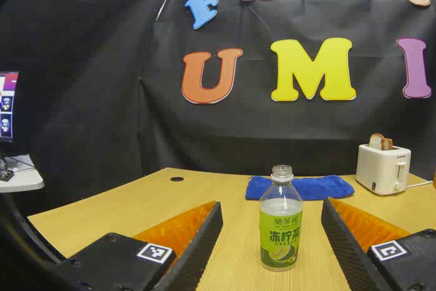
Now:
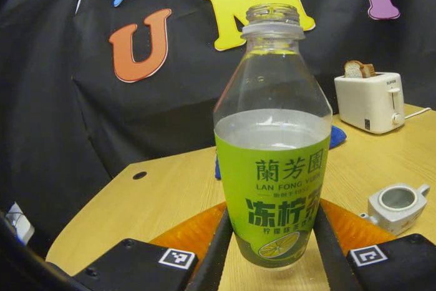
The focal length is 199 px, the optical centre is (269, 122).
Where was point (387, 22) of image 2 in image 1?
[418, 100]
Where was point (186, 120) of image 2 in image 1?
[229, 148]
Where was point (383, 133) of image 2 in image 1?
[384, 195]
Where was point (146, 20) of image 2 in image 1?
[220, 53]
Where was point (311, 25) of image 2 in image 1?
[352, 96]
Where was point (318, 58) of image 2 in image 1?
[351, 125]
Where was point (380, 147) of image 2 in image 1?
[377, 205]
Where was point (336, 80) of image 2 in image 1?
[360, 147]
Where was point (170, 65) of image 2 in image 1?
[231, 100]
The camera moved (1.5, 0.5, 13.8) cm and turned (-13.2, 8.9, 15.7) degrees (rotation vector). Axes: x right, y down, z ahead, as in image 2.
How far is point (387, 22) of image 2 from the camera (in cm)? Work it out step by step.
Match in image 1: (418, 100)
Lens distortion: too large to triangulate
Estimated depth ≈ 57.8 cm
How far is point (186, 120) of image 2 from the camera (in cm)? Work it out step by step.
Match in image 1: (229, 148)
Lens distortion: too large to triangulate
Estimated depth ≈ 64.2 cm
